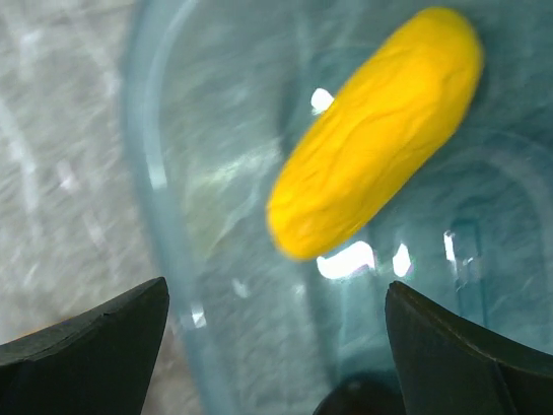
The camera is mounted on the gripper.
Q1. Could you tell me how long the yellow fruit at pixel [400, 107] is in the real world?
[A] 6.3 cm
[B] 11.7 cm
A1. [B] 11.7 cm

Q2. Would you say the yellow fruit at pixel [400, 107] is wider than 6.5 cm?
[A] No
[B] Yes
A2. [A] No

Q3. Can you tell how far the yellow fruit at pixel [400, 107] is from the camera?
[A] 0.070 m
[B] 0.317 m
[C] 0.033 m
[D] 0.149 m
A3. [D] 0.149 m

